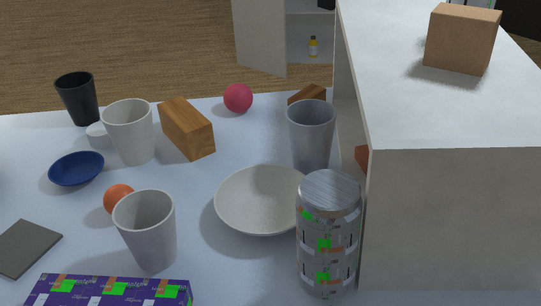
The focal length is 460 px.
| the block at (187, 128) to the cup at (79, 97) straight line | 235 mm. |
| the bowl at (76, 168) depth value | 774 mm. |
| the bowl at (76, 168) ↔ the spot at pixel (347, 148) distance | 452 mm. |
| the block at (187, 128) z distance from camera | 754 mm. |
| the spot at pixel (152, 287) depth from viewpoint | 533 mm. |
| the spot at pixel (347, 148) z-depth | 763 mm. |
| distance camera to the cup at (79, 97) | 839 mm. |
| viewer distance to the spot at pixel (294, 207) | 673 mm. |
